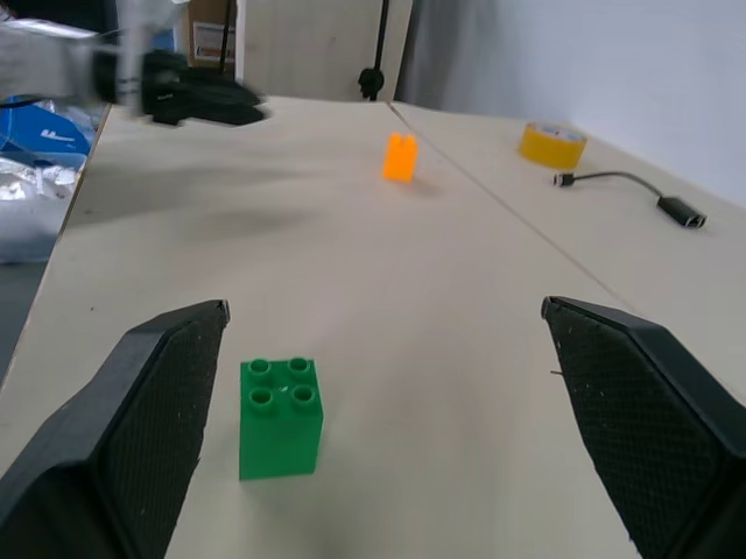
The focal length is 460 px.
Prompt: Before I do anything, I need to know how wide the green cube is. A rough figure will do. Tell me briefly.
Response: 3 centimetres or so.

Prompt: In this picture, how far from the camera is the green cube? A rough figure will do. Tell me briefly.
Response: 17 centimetres or so.

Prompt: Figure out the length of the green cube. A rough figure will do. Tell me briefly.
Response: 5 centimetres, roughly.

